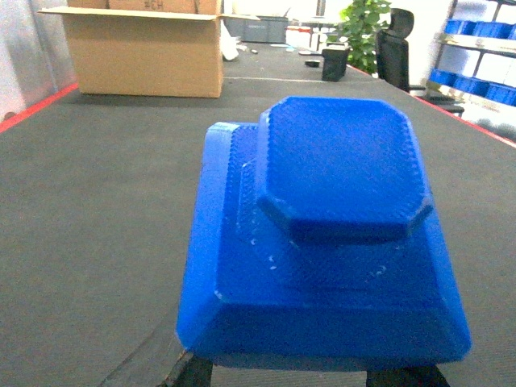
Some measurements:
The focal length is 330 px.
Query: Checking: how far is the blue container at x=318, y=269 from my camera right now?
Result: 6.1 centimetres.
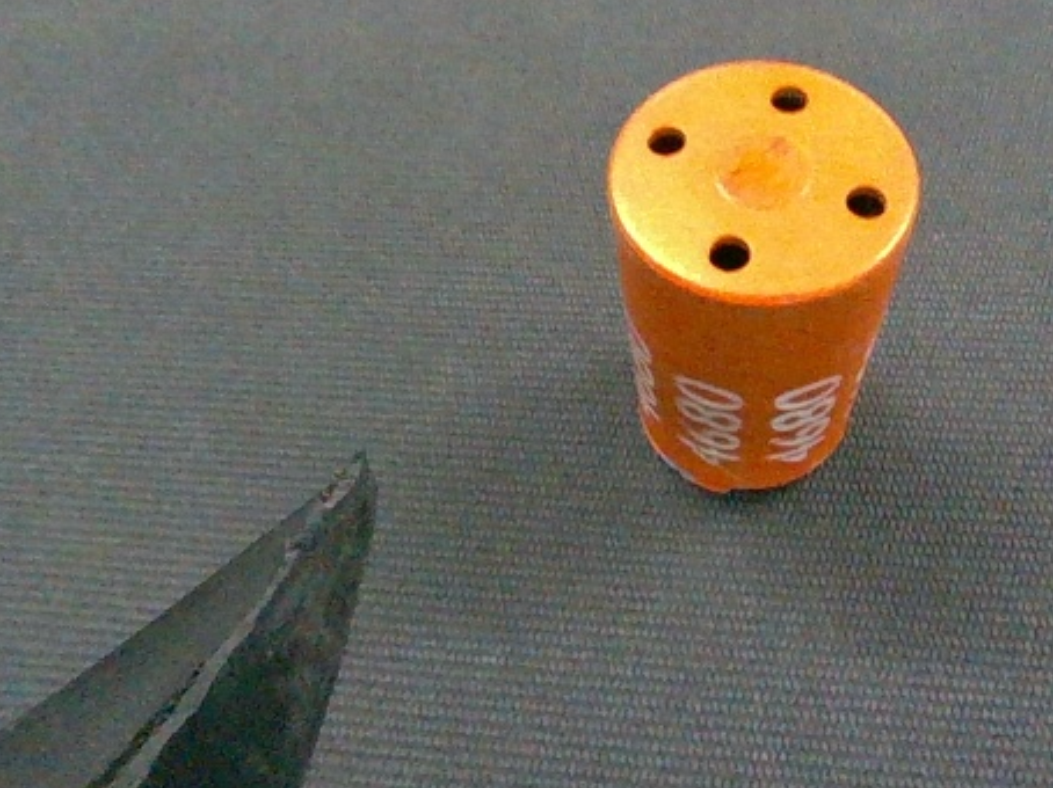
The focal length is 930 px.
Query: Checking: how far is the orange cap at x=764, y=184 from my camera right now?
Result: 14.0 centimetres.
